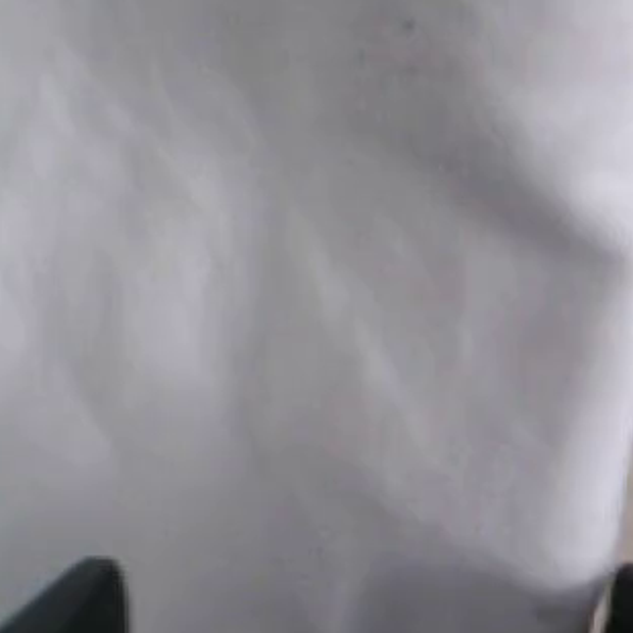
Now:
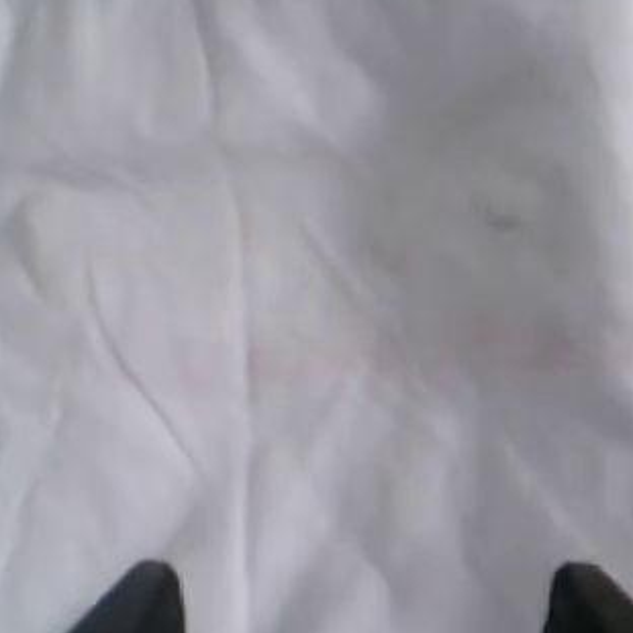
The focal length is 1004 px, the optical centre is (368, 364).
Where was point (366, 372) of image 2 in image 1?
[76, 80]
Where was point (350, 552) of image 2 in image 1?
[57, 389]
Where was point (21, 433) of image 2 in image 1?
out of view
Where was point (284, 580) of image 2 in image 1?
out of view
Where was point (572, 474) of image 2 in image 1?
[409, 286]
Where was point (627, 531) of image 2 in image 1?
[496, 395]
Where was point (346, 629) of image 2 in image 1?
[47, 512]
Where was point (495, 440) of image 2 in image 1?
[285, 215]
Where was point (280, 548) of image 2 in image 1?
out of view
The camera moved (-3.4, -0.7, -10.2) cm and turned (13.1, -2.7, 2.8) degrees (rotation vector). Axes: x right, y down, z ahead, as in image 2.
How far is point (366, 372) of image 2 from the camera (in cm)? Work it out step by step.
Match in image 1: (76, 80)
Lens distortion: small
With the camera's turn undone = (76, 80) rotated by (-13.1, 2.7, -2.8) degrees = (129, 331)
Parallax in x = 129 - 366 = -237 px
Pixels from centre = 129 - 368 = -239 px
Depth = (focal length * move right - pixels from centre * move ahead) / parallax = (1004 * (-3.4) - (-239) * (-10.2)) / (-237) = (-3413.6 - 2437.8) / (-237) = -5851.4 / (-237) = 24.7 cm
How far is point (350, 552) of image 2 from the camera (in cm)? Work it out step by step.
Match in image 1: (57, 389)
Lens distortion: small
With the camera's turn undone = (57, 389) rotated by (-13.1, 2.7, -2.8) degrees = (106, 637)
Parallax in x = 106 - 350 = -244 px
Pixels from centre = 106 - 368 = -262 px
Depth = (focal length * move right - pixels from centre * move ahead) / parallax = (1004 * (-3.4) - (-262) * (-10.2)) / (-244) = (-3413.6 - 2672.4) / (-244) = -6086 / (-244) = 24.9 cm
